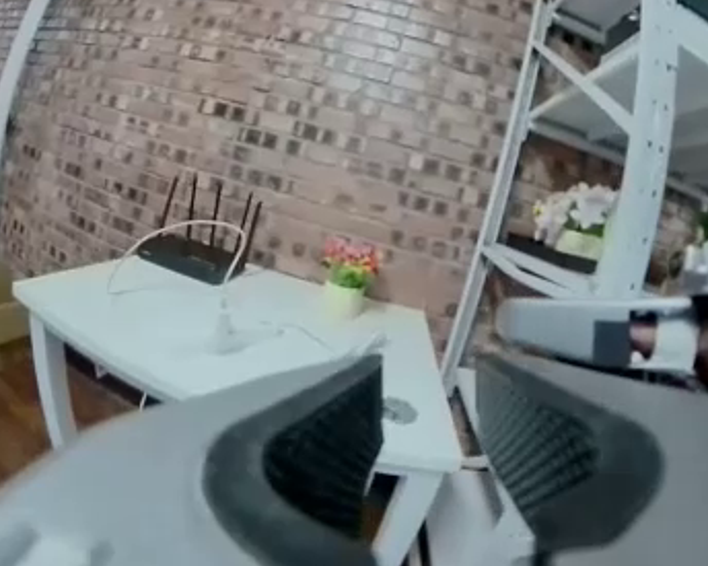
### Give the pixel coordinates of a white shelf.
651,91

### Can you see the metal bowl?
no

